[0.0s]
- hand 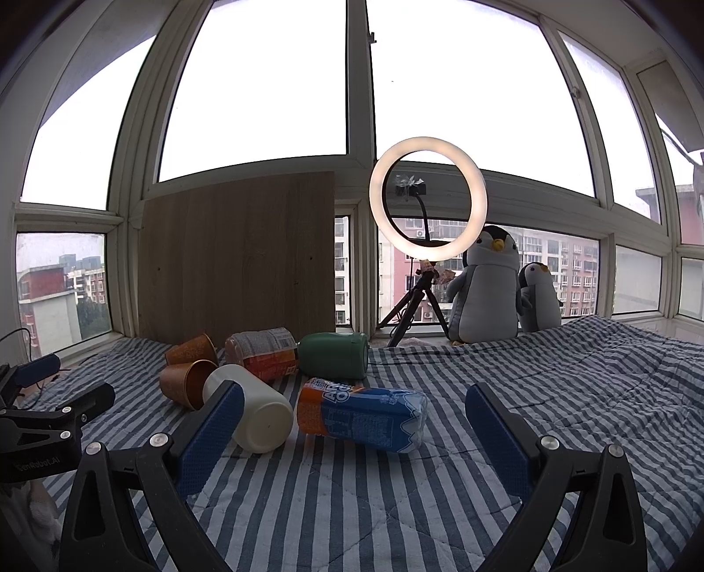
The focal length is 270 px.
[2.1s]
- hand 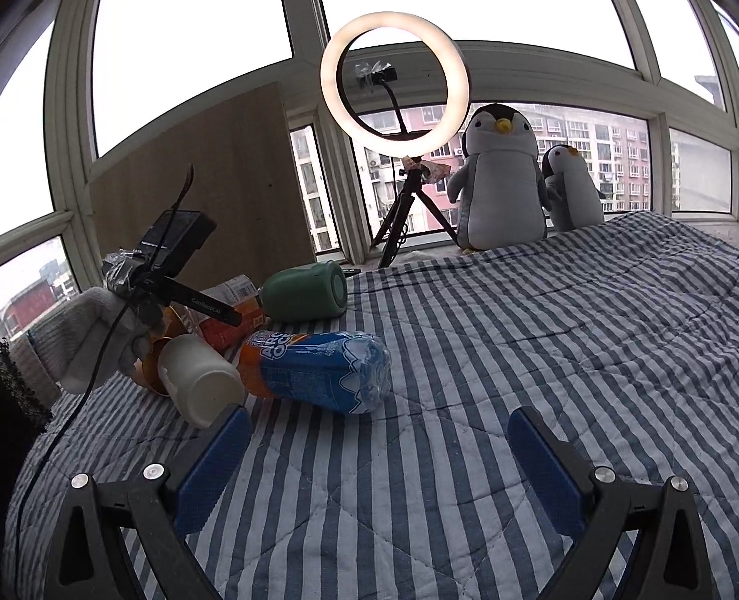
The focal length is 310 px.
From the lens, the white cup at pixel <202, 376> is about 9 inches away.
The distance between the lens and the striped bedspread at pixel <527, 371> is 9 inches.
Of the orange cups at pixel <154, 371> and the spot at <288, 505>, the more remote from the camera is the orange cups at pixel <154, 371>.
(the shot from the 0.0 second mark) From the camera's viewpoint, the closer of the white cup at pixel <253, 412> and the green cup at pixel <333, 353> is the white cup.
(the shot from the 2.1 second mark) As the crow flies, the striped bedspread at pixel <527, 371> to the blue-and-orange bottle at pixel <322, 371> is 7 inches.
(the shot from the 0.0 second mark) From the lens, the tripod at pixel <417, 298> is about 22 inches away.
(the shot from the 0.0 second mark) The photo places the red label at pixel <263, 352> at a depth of 15 inches.
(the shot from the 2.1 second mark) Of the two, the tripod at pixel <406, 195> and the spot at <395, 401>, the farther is the tripod at pixel <406, 195>.
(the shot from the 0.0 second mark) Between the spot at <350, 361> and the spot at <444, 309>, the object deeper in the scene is the spot at <444, 309>.
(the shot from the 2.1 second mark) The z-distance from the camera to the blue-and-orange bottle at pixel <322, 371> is 9 inches.
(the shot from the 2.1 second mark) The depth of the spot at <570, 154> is 20 inches.
